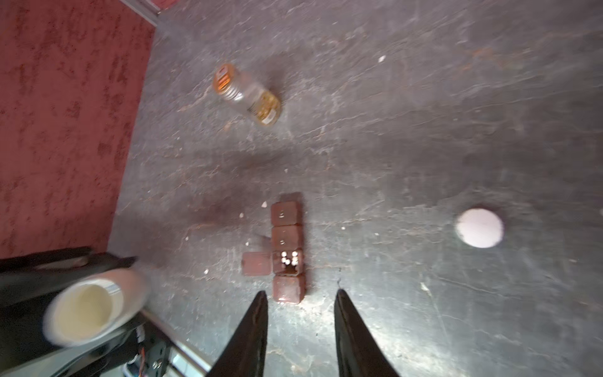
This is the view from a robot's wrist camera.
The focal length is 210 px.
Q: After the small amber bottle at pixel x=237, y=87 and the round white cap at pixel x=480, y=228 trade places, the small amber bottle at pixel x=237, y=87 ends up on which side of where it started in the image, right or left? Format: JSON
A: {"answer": "right"}
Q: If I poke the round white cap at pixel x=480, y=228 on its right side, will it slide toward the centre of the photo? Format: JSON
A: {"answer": "yes"}
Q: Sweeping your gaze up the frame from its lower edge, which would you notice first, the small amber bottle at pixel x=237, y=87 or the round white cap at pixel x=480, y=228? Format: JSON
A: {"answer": "the round white cap"}
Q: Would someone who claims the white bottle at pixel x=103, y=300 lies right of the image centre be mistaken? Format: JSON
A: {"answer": "yes"}
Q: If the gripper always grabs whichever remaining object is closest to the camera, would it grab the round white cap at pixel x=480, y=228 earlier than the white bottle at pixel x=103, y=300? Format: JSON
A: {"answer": "no"}
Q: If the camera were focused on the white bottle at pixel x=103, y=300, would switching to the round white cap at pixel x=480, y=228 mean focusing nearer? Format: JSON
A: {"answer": "no"}
